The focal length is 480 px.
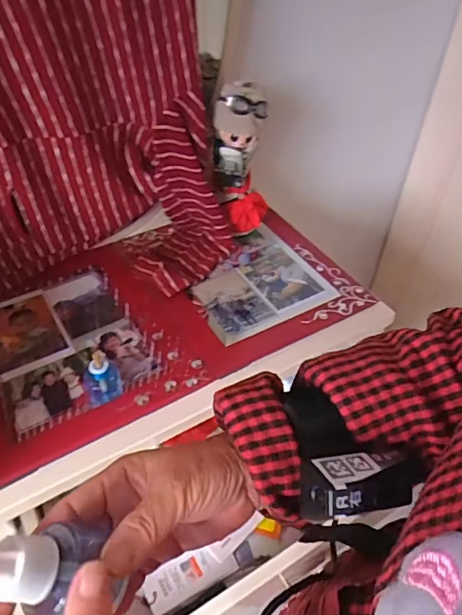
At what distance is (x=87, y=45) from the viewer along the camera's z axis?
2.052ft

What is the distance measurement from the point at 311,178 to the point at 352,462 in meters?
1.138

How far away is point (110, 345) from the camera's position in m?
0.684

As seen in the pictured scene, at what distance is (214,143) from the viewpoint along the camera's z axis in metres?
0.735

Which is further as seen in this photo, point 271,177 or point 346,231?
point 346,231

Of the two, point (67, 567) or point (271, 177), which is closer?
point (67, 567)

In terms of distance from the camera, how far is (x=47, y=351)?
2.124 feet

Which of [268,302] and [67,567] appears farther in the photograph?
[268,302]

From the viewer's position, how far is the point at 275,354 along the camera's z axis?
0.682 meters

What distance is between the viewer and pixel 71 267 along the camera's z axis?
801 mm

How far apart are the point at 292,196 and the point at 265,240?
50.8 centimetres

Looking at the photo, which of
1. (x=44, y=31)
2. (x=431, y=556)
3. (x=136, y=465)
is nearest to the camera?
(x=431, y=556)

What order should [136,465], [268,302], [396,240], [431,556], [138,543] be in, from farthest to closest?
[396,240], [268,302], [136,465], [138,543], [431,556]

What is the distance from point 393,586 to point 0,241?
27.17 inches

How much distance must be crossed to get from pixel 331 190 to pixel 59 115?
0.940 meters

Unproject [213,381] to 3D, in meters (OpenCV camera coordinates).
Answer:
(-0.023, 0.097, 0.634)

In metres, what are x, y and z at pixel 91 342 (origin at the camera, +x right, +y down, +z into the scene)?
(-0.197, 0.050, 0.681)

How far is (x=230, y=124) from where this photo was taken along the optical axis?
70.5cm

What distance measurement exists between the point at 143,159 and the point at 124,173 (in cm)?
3.9

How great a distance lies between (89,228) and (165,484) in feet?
1.945

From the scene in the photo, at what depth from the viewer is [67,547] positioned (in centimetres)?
24.4

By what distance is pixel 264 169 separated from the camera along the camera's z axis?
3.765 feet

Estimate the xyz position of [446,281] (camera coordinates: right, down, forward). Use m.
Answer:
(0.739, -0.090, 1.657)
